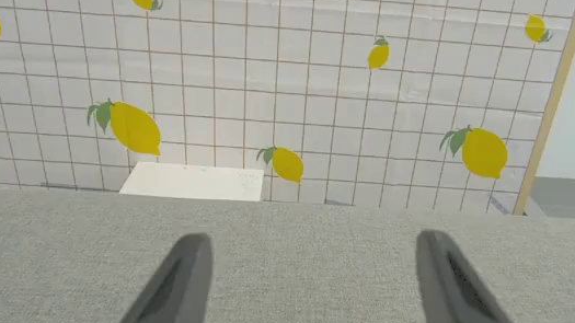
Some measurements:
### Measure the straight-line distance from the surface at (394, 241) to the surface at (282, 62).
52.8 cm.

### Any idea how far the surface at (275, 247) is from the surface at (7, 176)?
74.8 cm.

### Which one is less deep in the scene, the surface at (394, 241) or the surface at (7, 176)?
The surface at (394, 241).

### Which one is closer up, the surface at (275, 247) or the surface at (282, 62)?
The surface at (275, 247).

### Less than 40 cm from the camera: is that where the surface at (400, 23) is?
Nope.

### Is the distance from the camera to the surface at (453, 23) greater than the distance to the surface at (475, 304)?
Yep.

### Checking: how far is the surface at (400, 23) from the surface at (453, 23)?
8.0 cm.

